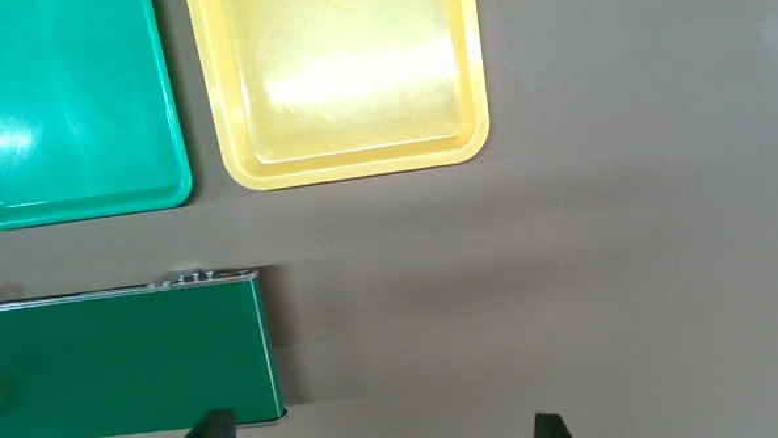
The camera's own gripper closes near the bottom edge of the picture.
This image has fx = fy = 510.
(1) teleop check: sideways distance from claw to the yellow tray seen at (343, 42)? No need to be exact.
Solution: left 65 mm
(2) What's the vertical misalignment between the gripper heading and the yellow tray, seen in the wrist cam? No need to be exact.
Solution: up 215 mm
